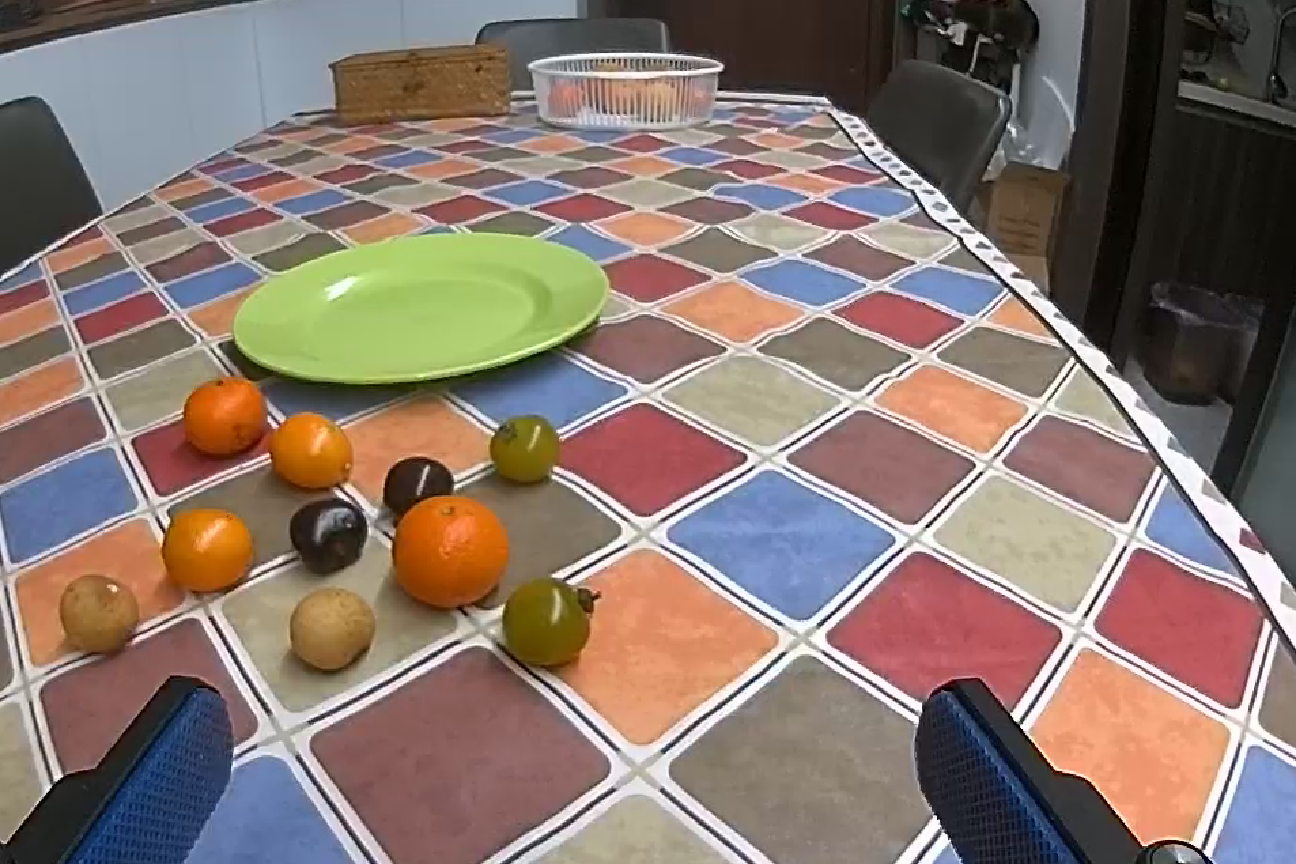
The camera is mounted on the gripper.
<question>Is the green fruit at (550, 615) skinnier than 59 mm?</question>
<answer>yes</answer>
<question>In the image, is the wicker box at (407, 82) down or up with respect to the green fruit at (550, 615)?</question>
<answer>up</answer>
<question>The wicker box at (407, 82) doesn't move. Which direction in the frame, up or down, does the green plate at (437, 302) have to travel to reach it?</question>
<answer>up</answer>
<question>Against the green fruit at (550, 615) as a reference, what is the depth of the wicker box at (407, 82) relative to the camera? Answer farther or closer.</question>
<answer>farther</answer>
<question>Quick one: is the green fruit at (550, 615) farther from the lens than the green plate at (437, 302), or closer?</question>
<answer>closer</answer>
